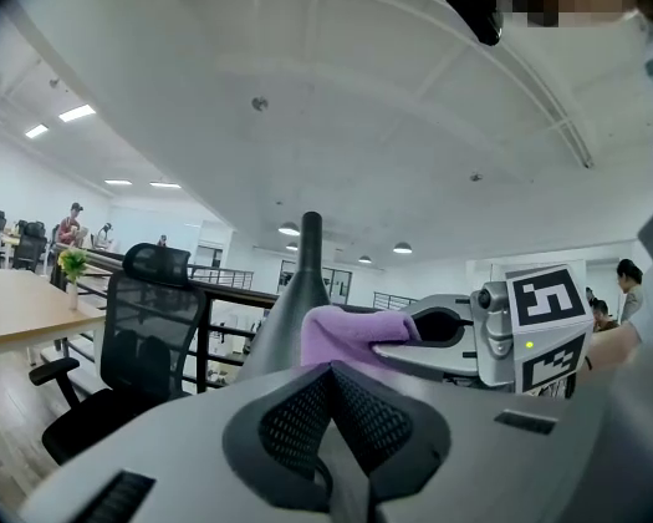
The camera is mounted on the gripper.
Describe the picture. A wide-angle view of a bright, white-ceilinged office shows gripper jaws in front, a purple cloth by a device with black-and-white markers, a desk and chair on the left, and a few people in the background.
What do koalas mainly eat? Eucalyptus leaves
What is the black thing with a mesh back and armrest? It is an office chair.
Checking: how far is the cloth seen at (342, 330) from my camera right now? 18cm
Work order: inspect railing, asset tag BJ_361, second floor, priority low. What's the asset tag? The asset tag is BJ_361.
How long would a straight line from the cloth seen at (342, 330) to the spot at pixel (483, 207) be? 439cm
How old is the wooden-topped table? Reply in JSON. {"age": null, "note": "can't tell from the photo"}
